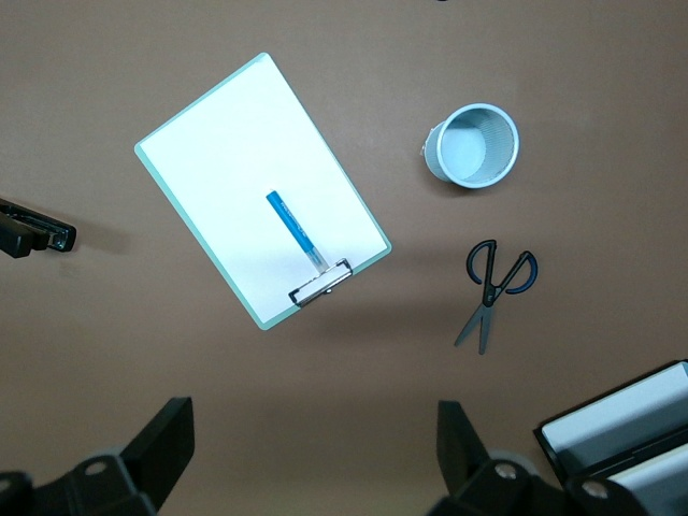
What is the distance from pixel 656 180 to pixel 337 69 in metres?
0.445

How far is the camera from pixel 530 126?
539 mm

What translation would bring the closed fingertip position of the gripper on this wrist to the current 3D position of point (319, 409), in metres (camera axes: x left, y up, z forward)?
(0.029, -0.162, 0.455)

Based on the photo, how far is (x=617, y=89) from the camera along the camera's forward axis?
1.730 ft

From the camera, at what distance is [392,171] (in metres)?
0.555

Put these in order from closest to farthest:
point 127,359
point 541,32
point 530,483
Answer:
point 530,483, point 541,32, point 127,359

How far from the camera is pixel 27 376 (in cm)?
62.4

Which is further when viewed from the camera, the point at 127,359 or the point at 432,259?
the point at 127,359

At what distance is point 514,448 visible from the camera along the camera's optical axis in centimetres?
61.9

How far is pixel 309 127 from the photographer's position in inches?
21.52

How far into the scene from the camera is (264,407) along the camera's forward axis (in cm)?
62.1

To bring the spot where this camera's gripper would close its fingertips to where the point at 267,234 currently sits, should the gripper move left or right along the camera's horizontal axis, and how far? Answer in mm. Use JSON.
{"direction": "left", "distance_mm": 98}

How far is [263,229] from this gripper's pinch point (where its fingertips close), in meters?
0.433

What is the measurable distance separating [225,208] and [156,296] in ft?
0.544

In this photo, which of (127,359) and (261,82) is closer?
(261,82)

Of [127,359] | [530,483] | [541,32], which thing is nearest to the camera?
[530,483]

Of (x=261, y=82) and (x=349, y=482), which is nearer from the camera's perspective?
(x=261, y=82)

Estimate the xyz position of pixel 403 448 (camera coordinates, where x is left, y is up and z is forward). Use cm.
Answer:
(-8.6, -28.5, 62.5)

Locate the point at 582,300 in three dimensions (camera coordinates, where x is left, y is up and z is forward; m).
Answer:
(-0.329, -0.057, 0.577)

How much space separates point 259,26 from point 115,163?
267 millimetres

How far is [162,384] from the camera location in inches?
24.40

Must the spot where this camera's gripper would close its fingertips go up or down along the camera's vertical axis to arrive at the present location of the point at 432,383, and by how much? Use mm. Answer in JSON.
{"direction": "down", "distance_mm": 120}

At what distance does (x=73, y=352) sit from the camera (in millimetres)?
615

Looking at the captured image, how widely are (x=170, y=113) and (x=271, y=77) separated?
0.144 metres

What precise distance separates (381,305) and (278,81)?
330 millimetres

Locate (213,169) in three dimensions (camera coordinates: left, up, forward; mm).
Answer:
(180, 122, 560)

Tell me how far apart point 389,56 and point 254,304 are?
379 mm
